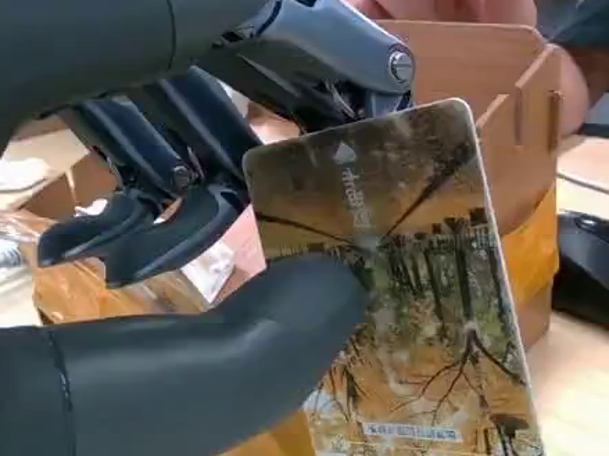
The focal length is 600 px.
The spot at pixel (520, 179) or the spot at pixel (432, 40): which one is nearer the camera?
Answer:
spot at pixel (520, 179)
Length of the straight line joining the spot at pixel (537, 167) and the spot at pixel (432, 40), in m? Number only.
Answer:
0.079
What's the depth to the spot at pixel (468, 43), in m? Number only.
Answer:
0.239
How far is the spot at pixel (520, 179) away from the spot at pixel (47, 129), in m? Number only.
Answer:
0.703
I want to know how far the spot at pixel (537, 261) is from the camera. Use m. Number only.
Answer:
0.225
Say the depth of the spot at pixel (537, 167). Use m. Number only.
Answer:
0.210
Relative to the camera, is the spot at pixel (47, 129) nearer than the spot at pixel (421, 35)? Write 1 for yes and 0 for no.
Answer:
0
